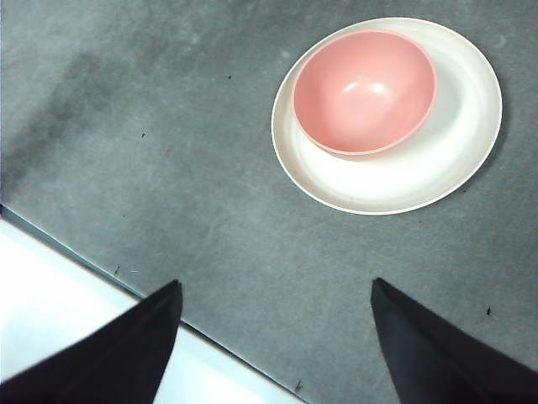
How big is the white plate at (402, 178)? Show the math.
Real span: about 20.9 cm
Edge pixels: (271, 116), (501, 116)
Apparent span = 501 - 271 = 230 px
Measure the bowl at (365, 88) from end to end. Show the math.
Real span: about 12.4 cm
Edge pixels: (292, 102), (436, 82)
Apparent span = sqrt((436 - 292)^2 + (102 - 82)^2) = 145 px
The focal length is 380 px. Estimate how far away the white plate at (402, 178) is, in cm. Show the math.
Distance from the camera = focal length * real span / apparent span = 380 * 20.9 / 230 = 34.5 cm
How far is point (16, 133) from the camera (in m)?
0.533
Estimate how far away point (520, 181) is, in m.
0.322
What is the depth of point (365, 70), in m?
0.381
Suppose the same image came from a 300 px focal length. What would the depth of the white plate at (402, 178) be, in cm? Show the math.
Distance from the camera = focal length * real span / apparent span = 300 * 20.9 / 230 = 27.3 cm
